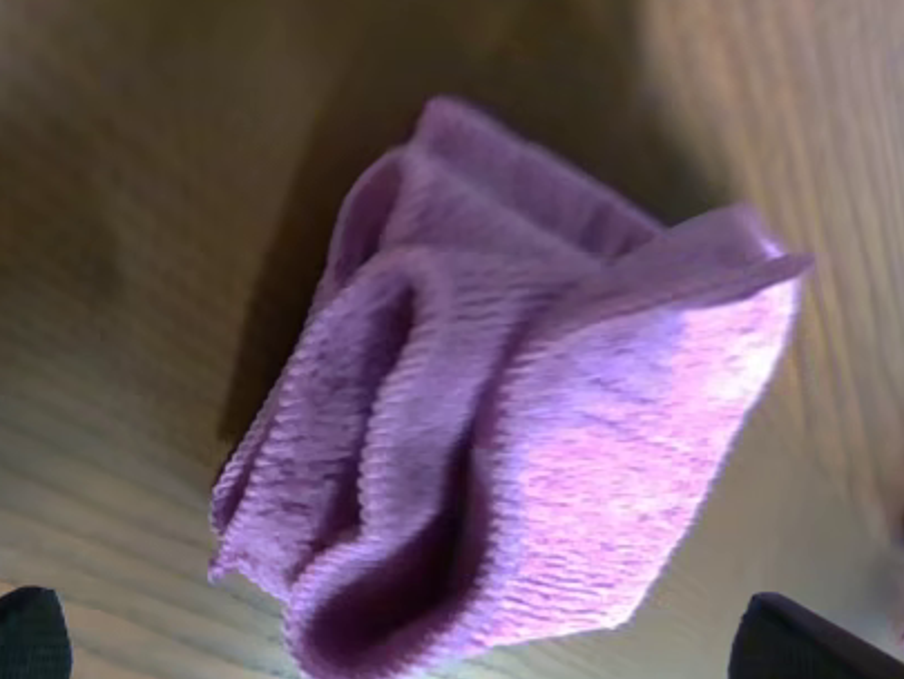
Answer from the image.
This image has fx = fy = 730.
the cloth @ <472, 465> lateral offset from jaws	Right 1.4 cm
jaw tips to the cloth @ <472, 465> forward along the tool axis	3.2 cm
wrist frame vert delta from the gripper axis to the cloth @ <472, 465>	Up 0.4 cm
